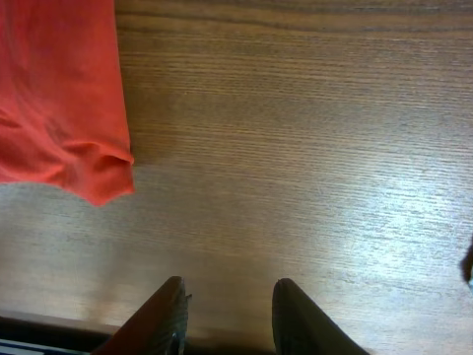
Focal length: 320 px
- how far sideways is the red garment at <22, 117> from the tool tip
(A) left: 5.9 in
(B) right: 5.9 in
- A
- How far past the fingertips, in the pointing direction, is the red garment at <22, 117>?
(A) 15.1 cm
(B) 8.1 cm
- A
